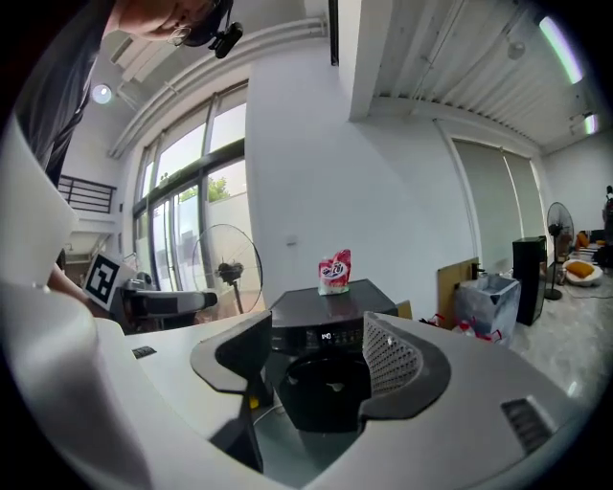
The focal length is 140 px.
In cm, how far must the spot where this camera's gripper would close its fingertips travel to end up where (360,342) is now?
52.0

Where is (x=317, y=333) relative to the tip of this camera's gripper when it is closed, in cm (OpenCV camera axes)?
(2.6, 28.0, 38.3)

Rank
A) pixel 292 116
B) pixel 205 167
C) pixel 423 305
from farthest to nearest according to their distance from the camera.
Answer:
pixel 205 167 → pixel 292 116 → pixel 423 305

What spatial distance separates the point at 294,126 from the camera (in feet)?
4.289

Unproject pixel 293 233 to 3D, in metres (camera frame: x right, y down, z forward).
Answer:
(-0.169, -0.095, 1.303)

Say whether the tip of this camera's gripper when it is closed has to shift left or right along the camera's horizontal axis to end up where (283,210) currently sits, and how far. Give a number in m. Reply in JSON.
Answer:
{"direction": "left", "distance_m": 0.256}

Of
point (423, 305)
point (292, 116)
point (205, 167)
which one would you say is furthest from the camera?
point (205, 167)

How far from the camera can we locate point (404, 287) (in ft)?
3.942

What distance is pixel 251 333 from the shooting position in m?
0.069

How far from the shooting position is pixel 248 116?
4.540 ft

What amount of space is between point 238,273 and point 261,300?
39.6 cm

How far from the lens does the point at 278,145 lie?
132.5cm

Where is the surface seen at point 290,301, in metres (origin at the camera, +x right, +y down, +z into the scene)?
(-0.125, 0.333, 0.799)

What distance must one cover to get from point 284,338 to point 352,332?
263 mm

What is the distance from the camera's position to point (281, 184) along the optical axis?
4.318ft

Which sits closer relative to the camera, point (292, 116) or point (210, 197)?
point (292, 116)

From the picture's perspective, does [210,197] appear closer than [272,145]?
No

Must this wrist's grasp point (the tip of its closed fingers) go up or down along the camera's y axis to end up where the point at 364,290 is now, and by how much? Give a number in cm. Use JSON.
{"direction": "down", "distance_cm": 20.2}

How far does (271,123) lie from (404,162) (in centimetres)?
150.7

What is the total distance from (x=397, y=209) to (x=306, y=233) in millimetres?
863

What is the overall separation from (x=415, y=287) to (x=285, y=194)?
152.4 cm

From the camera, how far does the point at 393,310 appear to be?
478 millimetres

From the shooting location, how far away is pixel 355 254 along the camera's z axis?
1.247 meters

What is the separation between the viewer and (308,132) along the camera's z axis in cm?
129.0

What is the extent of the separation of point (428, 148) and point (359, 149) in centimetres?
84.6

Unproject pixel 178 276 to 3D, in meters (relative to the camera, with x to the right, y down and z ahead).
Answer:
(-2.152, 0.510, 1.814)
